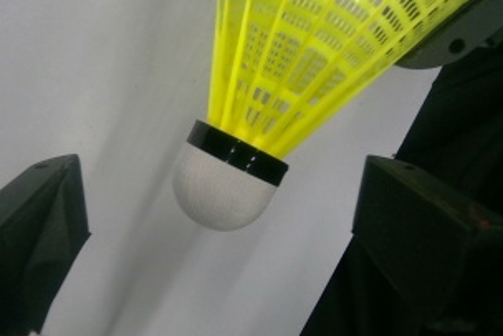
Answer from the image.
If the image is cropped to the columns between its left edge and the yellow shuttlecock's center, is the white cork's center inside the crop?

Yes

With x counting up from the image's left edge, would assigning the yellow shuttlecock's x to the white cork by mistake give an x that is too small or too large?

Too large

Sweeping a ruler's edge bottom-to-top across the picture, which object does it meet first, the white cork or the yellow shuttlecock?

The white cork

